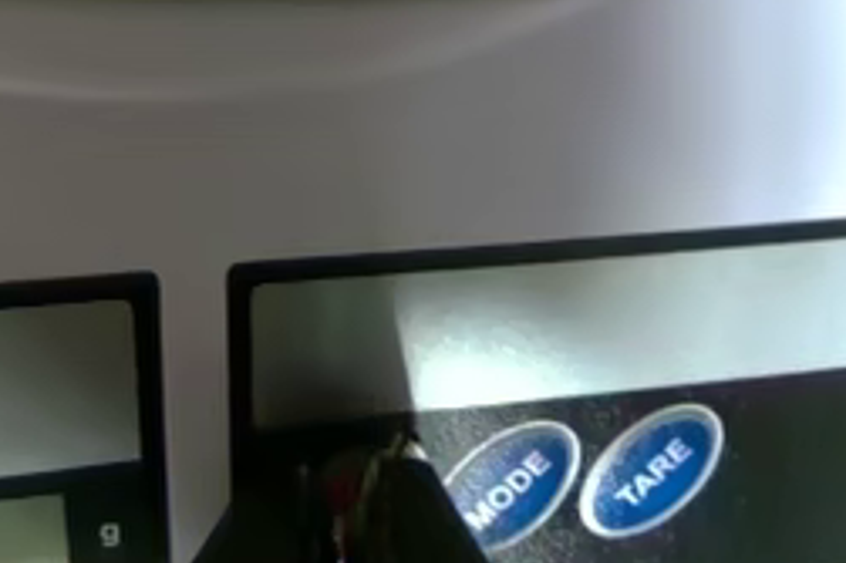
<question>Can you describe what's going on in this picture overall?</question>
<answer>This is a blurry close-up of a pale grey device with dark-framed panels and some blue oval buttons. A dark shape reaches in from the bottom edge, and bright light falls across the right side of the larger panel.</answer>
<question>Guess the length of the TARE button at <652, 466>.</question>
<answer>Somewhere around 1.6 cm.</answer>
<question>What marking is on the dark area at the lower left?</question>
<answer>A pale letter "g"</answer>
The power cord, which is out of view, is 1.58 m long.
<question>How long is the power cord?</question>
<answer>1.58 m</answer>
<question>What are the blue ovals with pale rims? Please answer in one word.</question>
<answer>Buttons</answer>
